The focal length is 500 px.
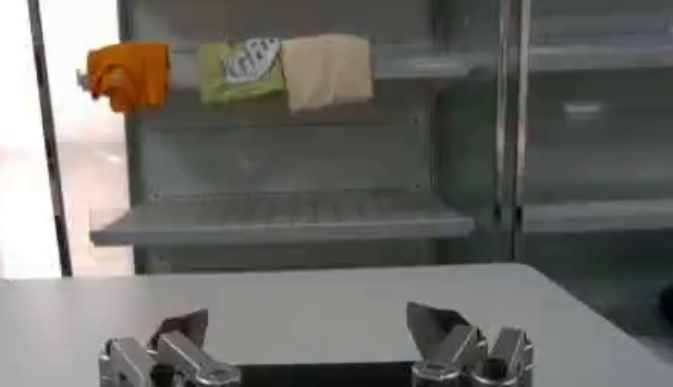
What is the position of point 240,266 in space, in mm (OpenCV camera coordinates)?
(-298, 228, 1525)

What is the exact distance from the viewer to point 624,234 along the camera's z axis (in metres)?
1.556

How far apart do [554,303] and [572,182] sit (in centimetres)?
118.8

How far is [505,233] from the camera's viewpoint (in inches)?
43.27

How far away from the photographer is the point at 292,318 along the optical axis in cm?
48.8

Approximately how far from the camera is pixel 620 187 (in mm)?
1582

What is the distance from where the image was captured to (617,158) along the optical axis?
62.71 inches

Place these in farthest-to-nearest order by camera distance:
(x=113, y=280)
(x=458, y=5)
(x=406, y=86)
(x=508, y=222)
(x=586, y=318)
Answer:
1. (x=406, y=86)
2. (x=458, y=5)
3. (x=508, y=222)
4. (x=113, y=280)
5. (x=586, y=318)

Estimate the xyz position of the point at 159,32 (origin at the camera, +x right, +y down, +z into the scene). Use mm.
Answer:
(-533, -483, 1478)

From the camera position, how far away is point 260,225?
117.3 cm

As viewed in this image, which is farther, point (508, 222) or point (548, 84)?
point (548, 84)

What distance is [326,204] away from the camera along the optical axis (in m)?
1.375

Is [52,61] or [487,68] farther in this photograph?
[52,61]

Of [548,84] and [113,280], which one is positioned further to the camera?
[548,84]

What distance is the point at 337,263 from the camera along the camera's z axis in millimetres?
1534

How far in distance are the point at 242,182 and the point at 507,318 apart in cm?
115.0

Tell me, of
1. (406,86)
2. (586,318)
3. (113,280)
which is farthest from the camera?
(406,86)

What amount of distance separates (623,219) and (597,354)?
95.2 centimetres

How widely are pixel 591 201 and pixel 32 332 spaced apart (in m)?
1.352

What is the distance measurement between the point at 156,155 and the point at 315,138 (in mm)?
489

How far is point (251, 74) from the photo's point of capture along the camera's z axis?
1104 millimetres

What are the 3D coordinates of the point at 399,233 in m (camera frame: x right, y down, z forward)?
(0.146, 0.094, 1.181)

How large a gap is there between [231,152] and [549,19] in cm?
102.0
